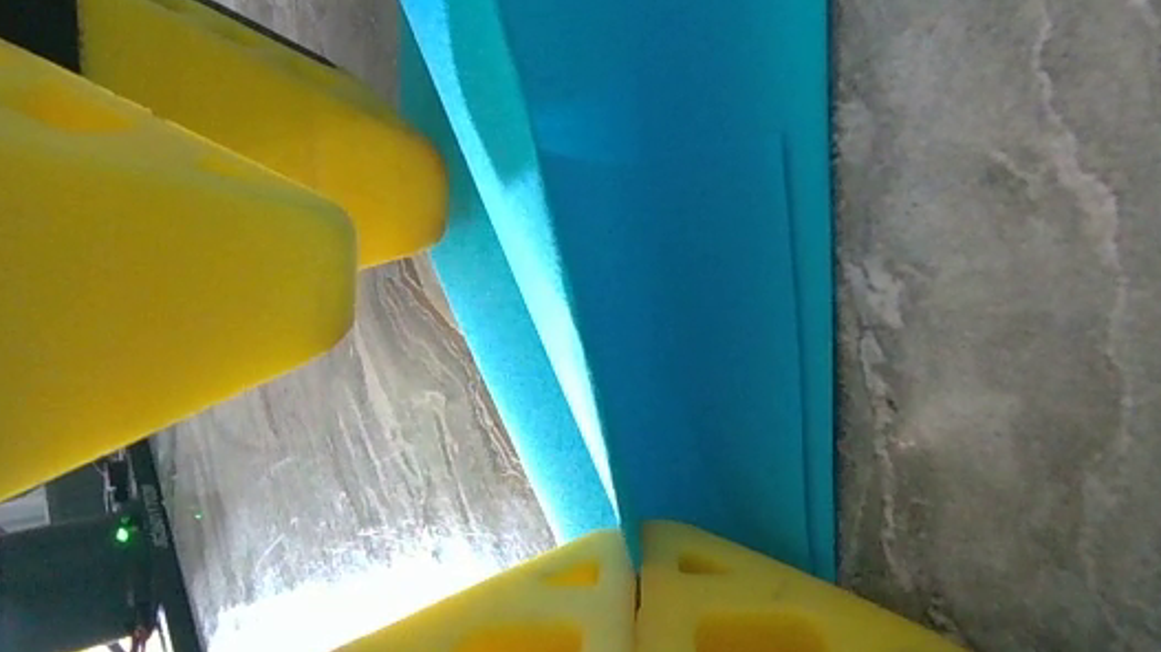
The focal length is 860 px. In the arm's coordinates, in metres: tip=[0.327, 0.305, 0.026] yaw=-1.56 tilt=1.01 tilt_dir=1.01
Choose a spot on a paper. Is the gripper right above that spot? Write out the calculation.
Paper: pixel (670, 111)
Where the gripper would land: (702, 551)
Error right in the image: about 0.012 m, after correcting for the viewing angle (in raw pixels, the point is left of the landing spot)
Error up in the image: about 0.048 m
Image right, in the arm's axes = (cos(yaw), sin(yaw)) = (cos(-1.56), sin(-1.56)) = (0.011, -1.000)
Image up, in the arm's axes = (-sin(yaw), cos(yaw)) = (1.000, 0.011)
Move = error right * image right + error up * image up = 0.012 * (0.011, -1.000) + 0.048 * (1.000, 0.011) = (0.048, -0.011) m
Target = tip + move = (0.327, 0.305) + (0.048, -0.011) = (0.375, 0.294) m
Distance to move = sqrt(0.048^2 + (-0.011)^2) = 0.049 m
Lined up (within 0.02 m)? 0.049 >= 0.02, so no
